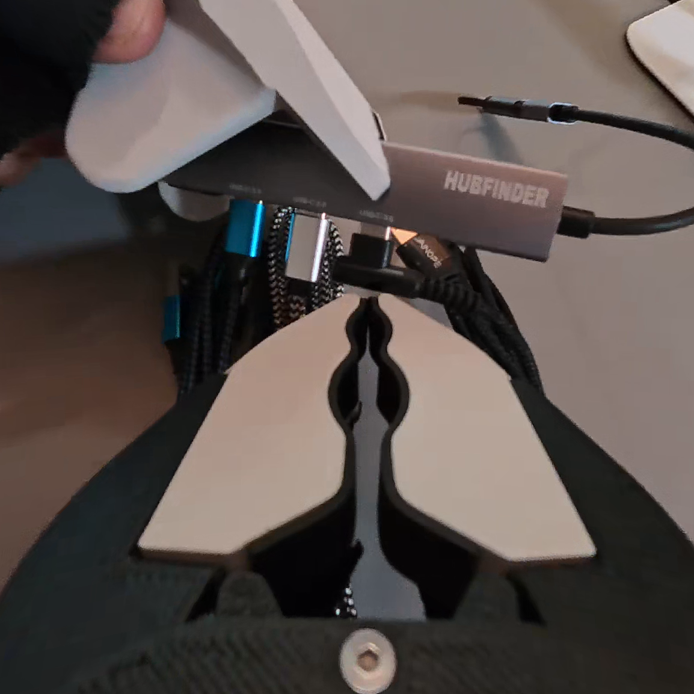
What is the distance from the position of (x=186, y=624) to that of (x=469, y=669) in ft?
0.11

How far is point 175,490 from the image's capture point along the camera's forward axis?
75mm

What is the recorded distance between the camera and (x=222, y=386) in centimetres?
9.5

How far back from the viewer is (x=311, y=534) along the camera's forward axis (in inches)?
2.76

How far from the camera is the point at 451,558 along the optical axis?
0.07m

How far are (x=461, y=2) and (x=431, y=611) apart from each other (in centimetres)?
30.9

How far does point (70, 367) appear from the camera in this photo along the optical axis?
0.15m

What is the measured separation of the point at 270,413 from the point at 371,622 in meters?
0.04

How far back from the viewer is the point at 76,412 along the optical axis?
5.68 inches

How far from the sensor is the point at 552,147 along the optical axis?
24.7 cm

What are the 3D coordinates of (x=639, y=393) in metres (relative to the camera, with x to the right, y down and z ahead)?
(0.126, 0.020, 0.203)

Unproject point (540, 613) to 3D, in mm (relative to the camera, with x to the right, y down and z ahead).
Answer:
(24, 32, 60)

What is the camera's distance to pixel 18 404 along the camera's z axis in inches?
5.56

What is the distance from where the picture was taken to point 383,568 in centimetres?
15.1

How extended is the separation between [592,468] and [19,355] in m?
0.15

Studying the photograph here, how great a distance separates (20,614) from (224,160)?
104mm

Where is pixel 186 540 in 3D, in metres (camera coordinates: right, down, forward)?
(-0.022, 0.026, 0.068)
